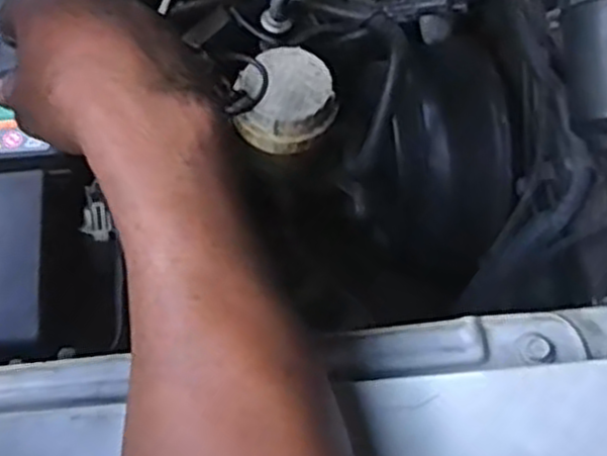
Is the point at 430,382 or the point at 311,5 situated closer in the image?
the point at 430,382

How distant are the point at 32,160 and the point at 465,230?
0.337m

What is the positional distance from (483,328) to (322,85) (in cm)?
27.7

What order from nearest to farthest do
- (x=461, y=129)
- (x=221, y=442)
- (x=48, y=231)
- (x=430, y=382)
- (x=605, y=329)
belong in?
1. (x=221, y=442)
2. (x=430, y=382)
3. (x=605, y=329)
4. (x=48, y=231)
5. (x=461, y=129)

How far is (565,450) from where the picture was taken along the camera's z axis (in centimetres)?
33.5

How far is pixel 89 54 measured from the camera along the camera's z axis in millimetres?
316

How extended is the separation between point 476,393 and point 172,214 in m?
0.155

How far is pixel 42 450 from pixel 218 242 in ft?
0.442

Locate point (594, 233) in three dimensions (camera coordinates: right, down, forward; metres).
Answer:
(0.186, 0.005, 0.527)

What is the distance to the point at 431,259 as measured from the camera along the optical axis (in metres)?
0.645

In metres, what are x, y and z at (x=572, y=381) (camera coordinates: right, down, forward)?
(0.114, 0.066, 0.343)

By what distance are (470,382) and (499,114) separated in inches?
13.17

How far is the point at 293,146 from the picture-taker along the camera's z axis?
23.67 inches

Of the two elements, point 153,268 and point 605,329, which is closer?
point 153,268

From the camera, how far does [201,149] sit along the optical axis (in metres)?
0.308

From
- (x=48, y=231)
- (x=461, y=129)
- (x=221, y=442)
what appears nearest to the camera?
(x=221, y=442)

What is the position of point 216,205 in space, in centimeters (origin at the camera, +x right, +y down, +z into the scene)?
(-3.5, -0.9, 30.2)

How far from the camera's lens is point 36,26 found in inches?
13.28

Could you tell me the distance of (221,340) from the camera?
283mm

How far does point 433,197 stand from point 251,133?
0.155 metres

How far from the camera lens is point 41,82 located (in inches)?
12.69

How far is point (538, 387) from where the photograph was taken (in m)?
0.342

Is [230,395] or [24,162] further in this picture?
[24,162]
